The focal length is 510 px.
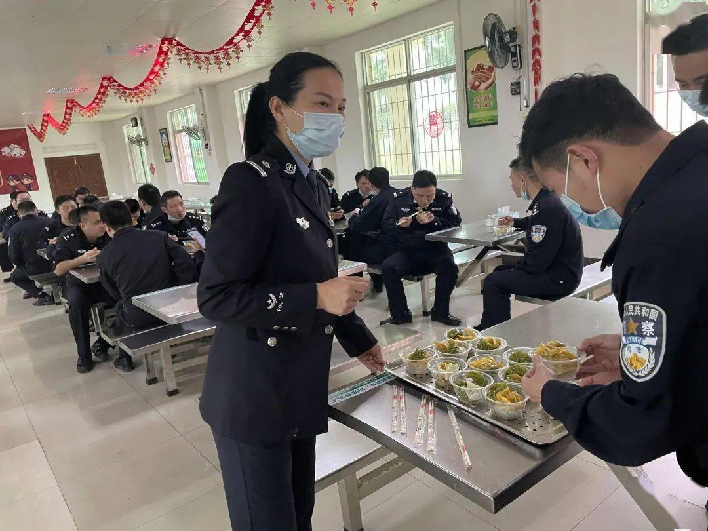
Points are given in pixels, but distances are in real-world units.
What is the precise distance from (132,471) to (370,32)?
251 inches

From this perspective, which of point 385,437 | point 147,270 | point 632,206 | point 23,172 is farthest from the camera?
point 23,172

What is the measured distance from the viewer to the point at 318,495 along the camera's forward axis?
224 cm

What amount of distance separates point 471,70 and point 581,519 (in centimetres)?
505

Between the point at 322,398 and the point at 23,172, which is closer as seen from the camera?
the point at 322,398

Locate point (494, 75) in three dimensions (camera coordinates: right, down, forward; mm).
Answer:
(1546, -2086, 5578)

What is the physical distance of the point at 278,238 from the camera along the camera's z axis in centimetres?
116

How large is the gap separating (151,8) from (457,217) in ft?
12.9

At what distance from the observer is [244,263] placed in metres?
1.11

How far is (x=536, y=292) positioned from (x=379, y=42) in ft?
16.3

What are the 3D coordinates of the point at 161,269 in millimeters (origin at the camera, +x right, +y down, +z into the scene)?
(-1344, 25, 3545)

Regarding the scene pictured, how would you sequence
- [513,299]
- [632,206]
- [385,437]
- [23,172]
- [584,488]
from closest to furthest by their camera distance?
1. [632,206]
2. [385,437]
3. [584,488]
4. [513,299]
5. [23,172]

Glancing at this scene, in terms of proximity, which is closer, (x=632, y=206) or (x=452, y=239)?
(x=632, y=206)

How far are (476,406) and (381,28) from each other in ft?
21.8

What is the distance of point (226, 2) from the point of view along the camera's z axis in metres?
5.48

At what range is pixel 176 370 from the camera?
11.8 ft

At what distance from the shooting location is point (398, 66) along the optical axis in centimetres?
714

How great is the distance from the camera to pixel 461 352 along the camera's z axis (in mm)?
1597

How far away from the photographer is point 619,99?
888 millimetres

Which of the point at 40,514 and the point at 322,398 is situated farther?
the point at 40,514

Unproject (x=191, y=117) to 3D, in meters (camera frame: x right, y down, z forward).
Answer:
(-4.00, -3.63, 12.45)

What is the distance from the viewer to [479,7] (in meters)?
5.49

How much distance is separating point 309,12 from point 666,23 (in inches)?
148
